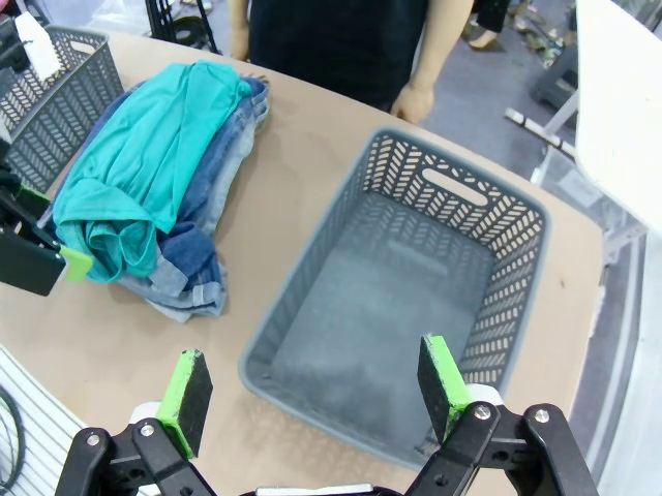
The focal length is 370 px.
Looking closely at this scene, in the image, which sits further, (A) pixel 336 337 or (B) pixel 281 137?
(B) pixel 281 137

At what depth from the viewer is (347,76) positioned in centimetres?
64.5

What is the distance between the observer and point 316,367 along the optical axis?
0.414 m

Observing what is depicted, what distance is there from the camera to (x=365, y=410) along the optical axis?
0.401 meters

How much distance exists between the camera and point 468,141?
168.7 centimetres

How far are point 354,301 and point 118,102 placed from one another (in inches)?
15.99

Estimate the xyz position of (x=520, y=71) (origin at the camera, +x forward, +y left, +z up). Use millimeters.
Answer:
(1947, -1193, 1175)

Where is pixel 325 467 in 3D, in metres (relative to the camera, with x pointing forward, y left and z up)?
(0.379, 0.007, -0.236)

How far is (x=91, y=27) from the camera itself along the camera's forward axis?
5.391 feet

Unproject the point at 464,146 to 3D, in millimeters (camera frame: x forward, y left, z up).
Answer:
(1675, -642, 540)

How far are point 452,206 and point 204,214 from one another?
29.3cm

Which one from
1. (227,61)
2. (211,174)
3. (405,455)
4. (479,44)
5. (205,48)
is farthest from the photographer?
(479,44)

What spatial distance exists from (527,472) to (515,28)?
3.003 metres

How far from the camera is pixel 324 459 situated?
1.253 ft

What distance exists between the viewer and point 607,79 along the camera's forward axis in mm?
712

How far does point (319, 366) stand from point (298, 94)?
1.341 feet

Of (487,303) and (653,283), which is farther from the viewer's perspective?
(653,283)

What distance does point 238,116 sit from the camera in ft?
1.310

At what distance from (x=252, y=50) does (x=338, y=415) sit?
27.28 inches

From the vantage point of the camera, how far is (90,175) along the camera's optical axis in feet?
1.158

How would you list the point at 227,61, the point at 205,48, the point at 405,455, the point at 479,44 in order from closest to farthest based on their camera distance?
1. the point at 405,455
2. the point at 227,61
3. the point at 205,48
4. the point at 479,44

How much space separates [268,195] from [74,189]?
0.811 feet
